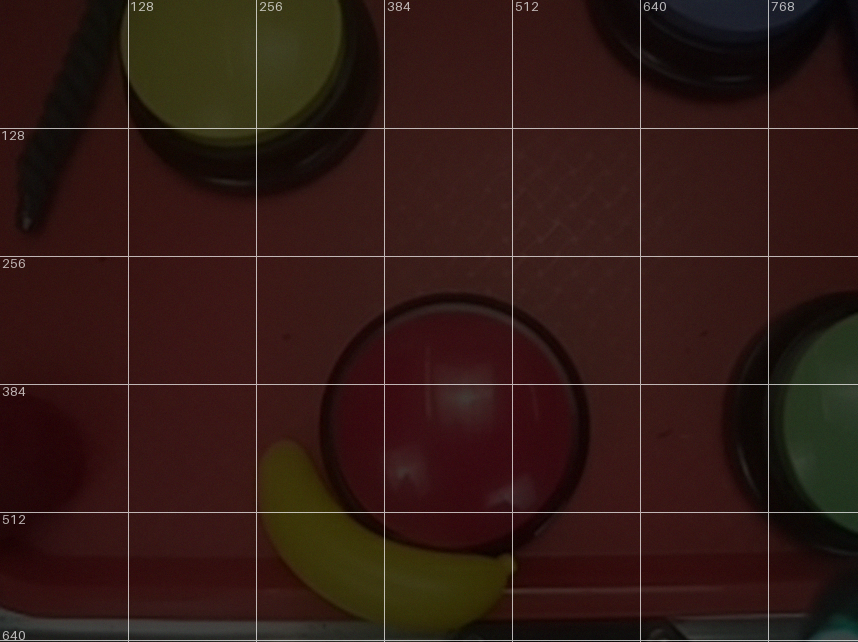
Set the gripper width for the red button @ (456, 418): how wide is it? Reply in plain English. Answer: Just about 3in.
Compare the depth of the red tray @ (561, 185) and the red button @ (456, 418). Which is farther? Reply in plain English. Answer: The red tray is further.
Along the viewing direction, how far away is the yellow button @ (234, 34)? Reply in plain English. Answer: About 10in from the camera.
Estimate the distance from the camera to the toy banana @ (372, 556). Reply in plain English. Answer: 10in or so.
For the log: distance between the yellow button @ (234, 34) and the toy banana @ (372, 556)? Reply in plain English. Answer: Close to 6in.
